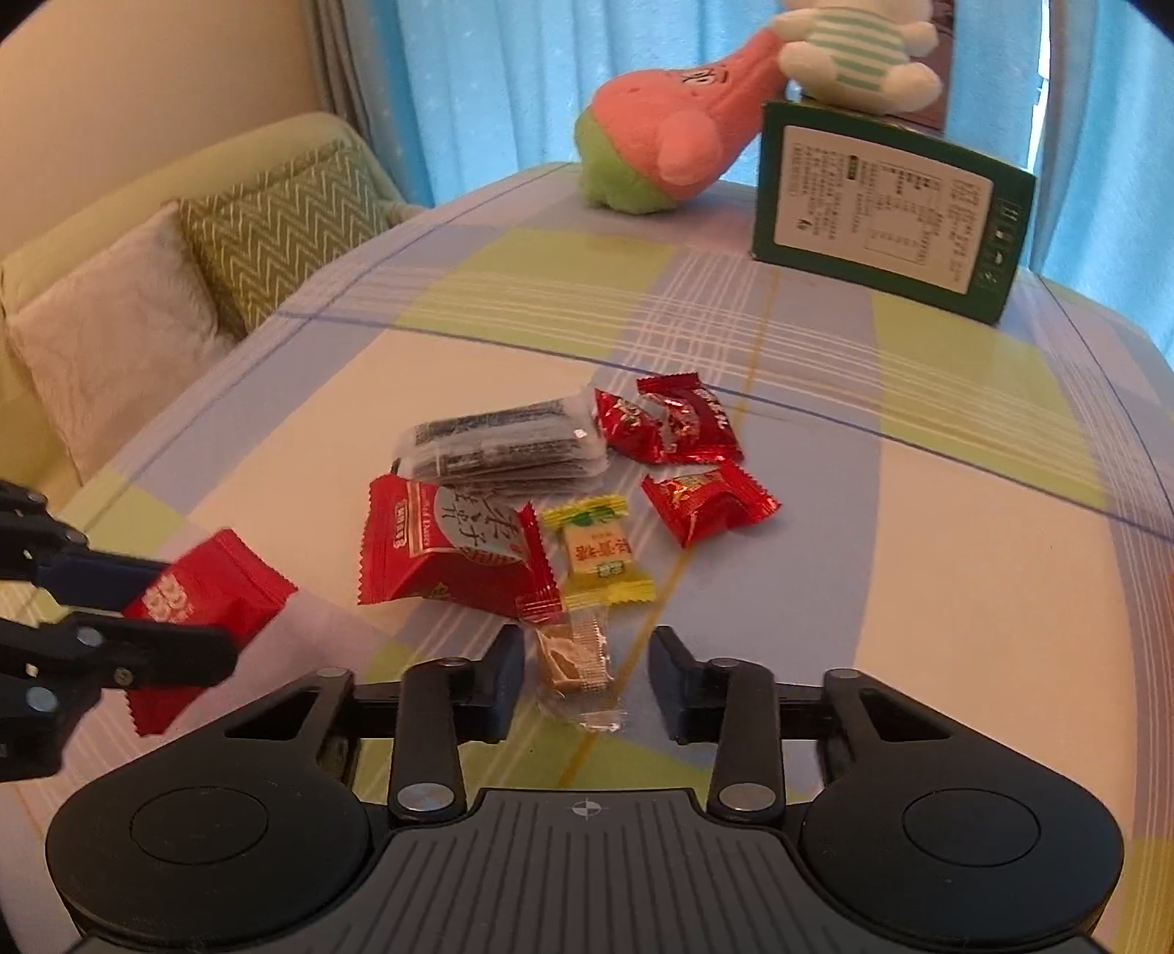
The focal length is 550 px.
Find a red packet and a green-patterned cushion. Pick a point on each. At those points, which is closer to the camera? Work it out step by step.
Red packet: at (434, 541), depth ≈ 15.9 cm
Green-patterned cushion: at (258, 236), depth ≈ 81.9 cm
Compare the depths: 15.9 < 81.9
Closer to the camera: red packet
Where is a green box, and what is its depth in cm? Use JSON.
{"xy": [878, 203], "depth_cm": 29.7}
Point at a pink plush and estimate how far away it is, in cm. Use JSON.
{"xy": [679, 127], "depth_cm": 35.8}
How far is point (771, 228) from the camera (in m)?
0.35
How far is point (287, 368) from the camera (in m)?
0.31
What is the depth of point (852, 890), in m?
0.04
